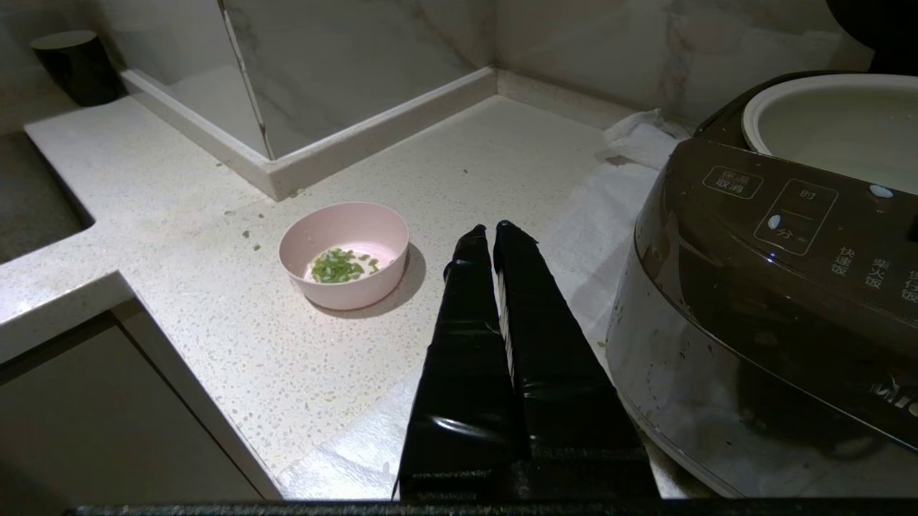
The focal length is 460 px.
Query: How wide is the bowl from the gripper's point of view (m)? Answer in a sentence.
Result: I'd estimate 0.116 m.
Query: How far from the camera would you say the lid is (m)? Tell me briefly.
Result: About 0.346 m from the camera.
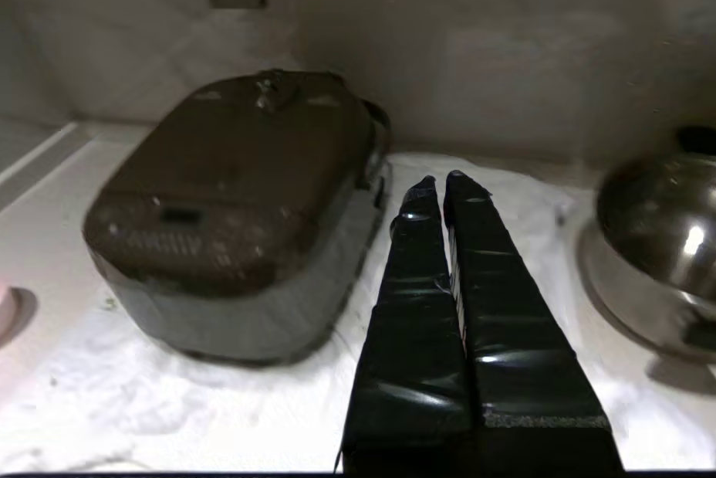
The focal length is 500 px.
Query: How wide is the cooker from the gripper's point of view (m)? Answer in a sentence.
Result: I'd estimate 0.289 m.
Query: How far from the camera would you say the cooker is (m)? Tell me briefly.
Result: About 0.463 m from the camera.
